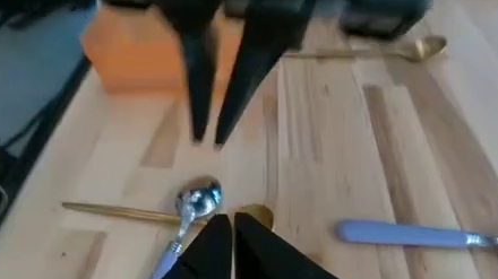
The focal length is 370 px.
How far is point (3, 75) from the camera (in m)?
2.039
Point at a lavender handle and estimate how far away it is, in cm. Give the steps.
Pixel: (366, 232)
Edge pixels: (336, 230), (467, 238)
Apparent size = √((467 − 336)² + (238 − 230)²) = 131 px
True size ≈ 8.9 cm
Distance from the camera = focal length × true size / apparent size = 370 × 8.9 / 131 = 25.1 cm
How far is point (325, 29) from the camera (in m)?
0.473
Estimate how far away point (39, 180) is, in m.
0.340
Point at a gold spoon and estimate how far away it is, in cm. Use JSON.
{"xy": [417, 51], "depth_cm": 40.9}
